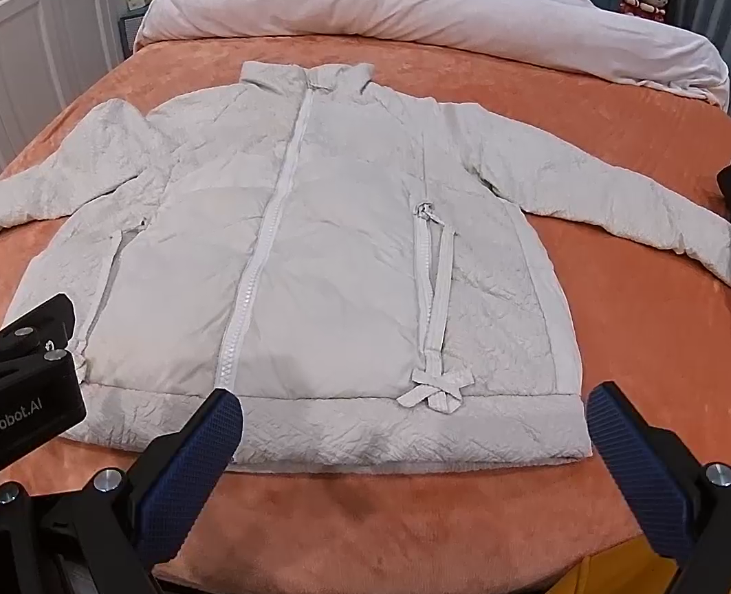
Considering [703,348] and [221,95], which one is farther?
[221,95]

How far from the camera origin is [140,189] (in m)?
0.463

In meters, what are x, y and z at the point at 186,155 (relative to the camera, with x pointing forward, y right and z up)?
(0.506, -0.243, 0.182)

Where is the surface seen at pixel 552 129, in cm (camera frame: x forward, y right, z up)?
(61.8, 31.0, 27.9)

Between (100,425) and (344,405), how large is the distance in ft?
0.616

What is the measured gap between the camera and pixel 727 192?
1.547ft

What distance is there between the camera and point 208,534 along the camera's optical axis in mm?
252

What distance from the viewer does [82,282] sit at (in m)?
0.349

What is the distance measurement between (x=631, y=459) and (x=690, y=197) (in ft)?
2.174

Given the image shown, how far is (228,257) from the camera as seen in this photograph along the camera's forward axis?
14.19 inches

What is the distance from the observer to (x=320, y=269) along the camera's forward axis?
34.1 centimetres

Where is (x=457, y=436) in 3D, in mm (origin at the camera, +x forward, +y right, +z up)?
(255, 57, -90)

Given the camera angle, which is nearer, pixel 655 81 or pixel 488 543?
pixel 488 543

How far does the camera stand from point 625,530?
9.49 inches

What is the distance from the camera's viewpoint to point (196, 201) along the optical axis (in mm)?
423

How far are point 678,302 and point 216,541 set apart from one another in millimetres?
498

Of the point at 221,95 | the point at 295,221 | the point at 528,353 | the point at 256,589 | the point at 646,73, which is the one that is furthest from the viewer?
the point at 646,73

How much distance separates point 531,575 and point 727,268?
44.5cm

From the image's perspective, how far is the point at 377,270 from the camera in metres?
0.342

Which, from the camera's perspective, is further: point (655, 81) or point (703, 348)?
point (655, 81)

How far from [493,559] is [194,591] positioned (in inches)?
9.23

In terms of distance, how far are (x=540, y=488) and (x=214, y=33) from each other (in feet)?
3.900

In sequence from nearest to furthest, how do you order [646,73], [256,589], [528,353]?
[256,589], [528,353], [646,73]
